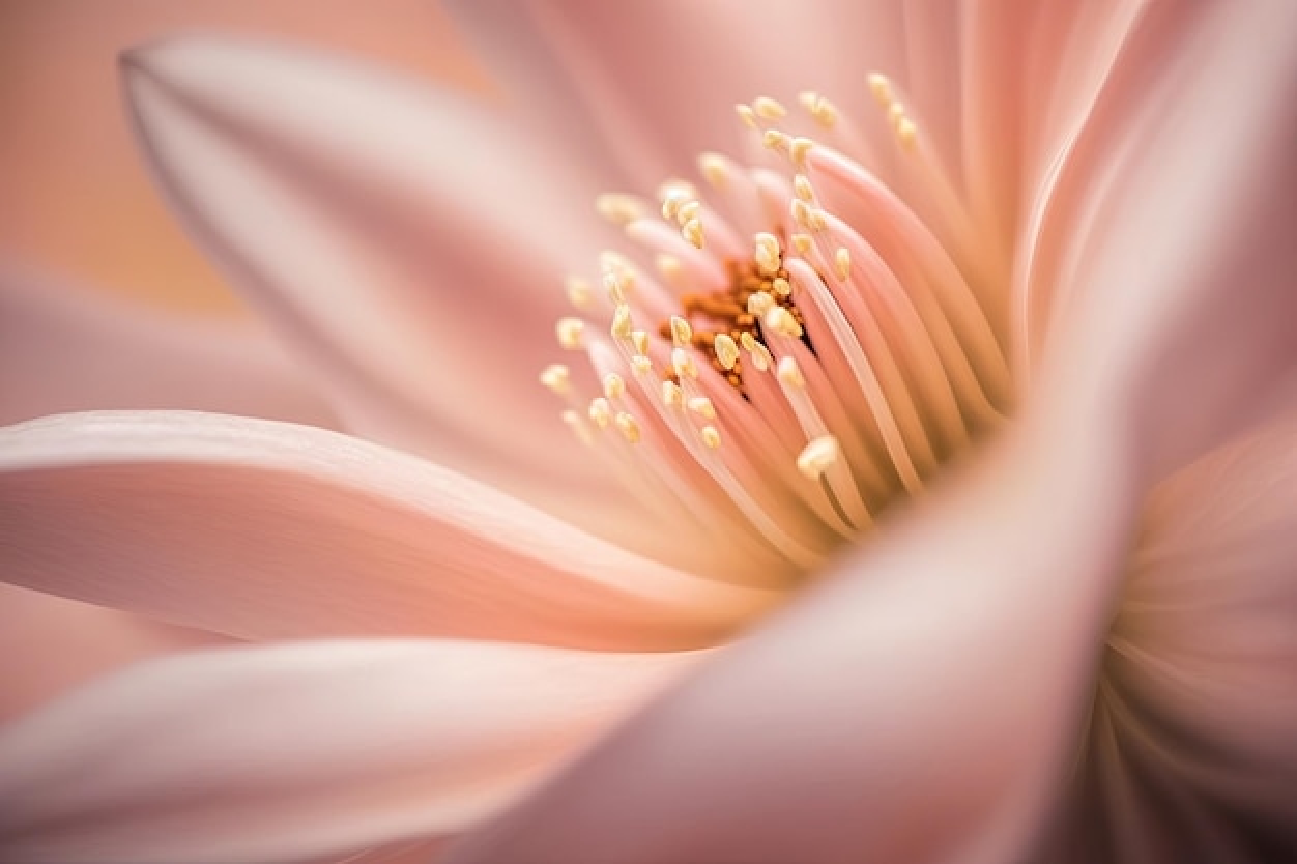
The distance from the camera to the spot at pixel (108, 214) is 6.5 in.
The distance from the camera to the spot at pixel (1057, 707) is 3.5 in.
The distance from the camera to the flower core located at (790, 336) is 4.9 in.
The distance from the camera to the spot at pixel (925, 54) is 5.0 in.
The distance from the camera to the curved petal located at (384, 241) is 5.6 in.
